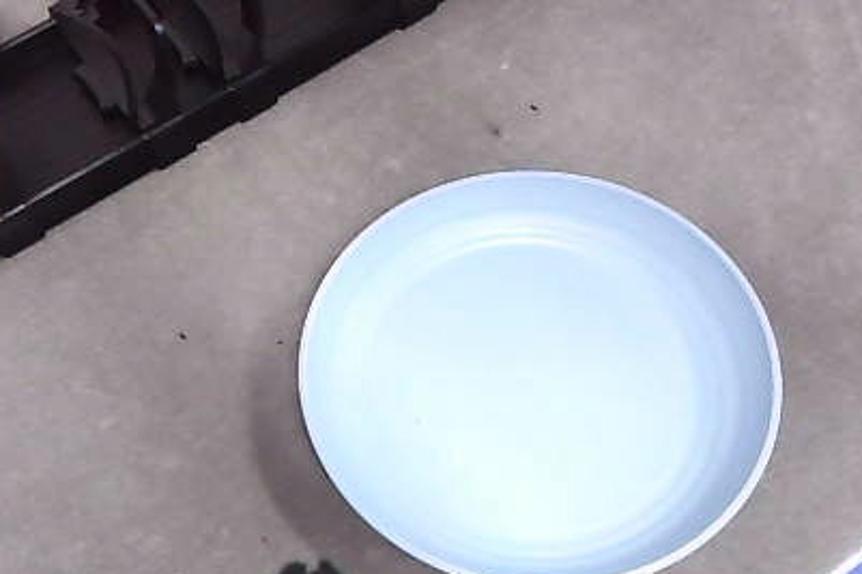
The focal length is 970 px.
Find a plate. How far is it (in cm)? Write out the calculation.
Location: (538, 372)
Opposite edges: (299, 381), (781, 381)
Span in pixels = 781 - 299 = 482 px
Real span ≈ 19.8 cm
Distance from the camera = focal length · real span / span in pixels = 970 · 19.8 / 482 = 39.8 cm
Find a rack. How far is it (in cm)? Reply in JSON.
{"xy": [142, 67], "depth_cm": 51.5}
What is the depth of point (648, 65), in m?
0.506
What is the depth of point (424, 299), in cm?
45.5
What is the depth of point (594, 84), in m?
0.504
